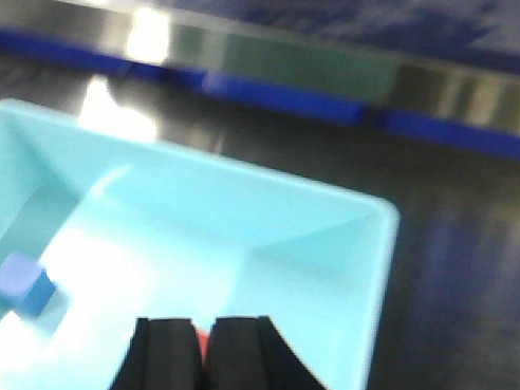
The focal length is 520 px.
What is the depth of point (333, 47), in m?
0.454
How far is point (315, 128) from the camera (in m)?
0.536
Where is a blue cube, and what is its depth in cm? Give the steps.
Pixel: (22, 288)
Edge pixels: (9, 305), (38, 261)
Apparent span = √((38 − 9)² + (305 − 261)²) = 53 px
True span ≈ 4.0 cm
Depth = focal length × true span / apparent span = 520 × 4.0 / 53 = 39.2 cm
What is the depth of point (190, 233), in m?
0.455
